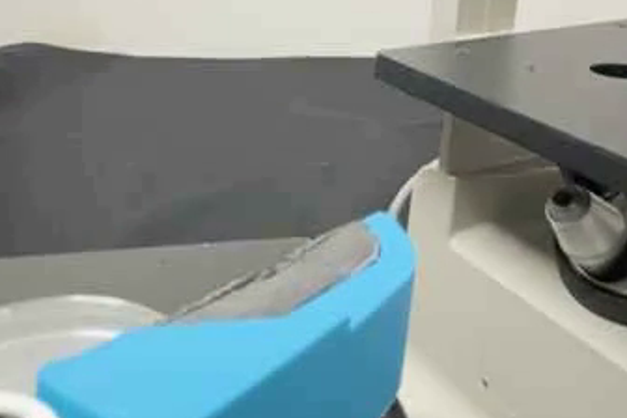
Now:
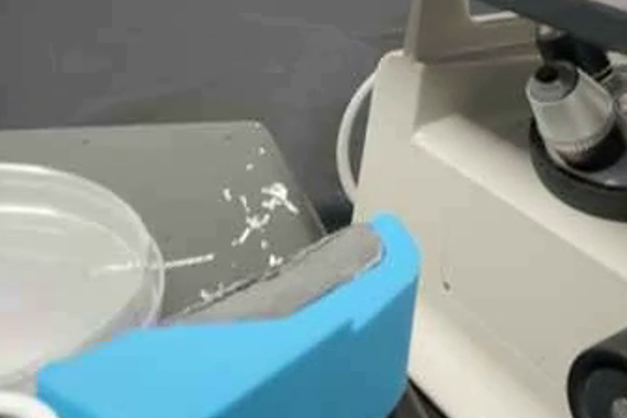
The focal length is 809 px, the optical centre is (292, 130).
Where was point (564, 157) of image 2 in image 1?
[585, 269]
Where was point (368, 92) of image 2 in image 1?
[408, 195]
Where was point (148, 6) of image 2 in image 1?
[201, 103]
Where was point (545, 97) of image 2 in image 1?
[563, 219]
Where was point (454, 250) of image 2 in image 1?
[490, 351]
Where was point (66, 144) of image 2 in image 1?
[143, 264]
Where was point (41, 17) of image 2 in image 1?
[104, 117]
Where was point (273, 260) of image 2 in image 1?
hidden
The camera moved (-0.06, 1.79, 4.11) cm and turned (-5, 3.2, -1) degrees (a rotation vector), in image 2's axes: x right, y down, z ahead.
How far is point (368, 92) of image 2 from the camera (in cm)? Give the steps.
Same point in image 1: (408, 195)
Lens distortion: small
Corrected for the turn = (408, 195) rotated by (5, -3.2, 1) degrees = (361, 126)
Parallax in y = 126 − 92 = 34 px
Pixels from centre = 126 − 130 = -4 px
Depth = (focal length × move down − pixels from centre × move ahead) ÷ parallax = (809 × 1.79 − (-4) × 4.11) ÷ 34 = (1448.11 − (-16.44)) ÷ 34 = 1464.55 ÷ 34 = 43.1 cm
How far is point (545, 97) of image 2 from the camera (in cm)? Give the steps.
Same point in image 1: (563, 219)
Lens distortion: small
Corrected for the turn = (563, 219) rotated by (5, -3.2, 1) degrees = (511, 151)
Parallax in y = 151 − 97 = 54 px
Pixels from centre = 151 − 130 = 21 px
Depth = (focal length × move down − pixels from centre × move ahead) ÷ parallax = (809 × 1.79 − 21 × 4.11) ÷ 54 = (1448.11 − 86.31) ÷ 54 = 1361.8 ÷ 54 = 25.2 cm
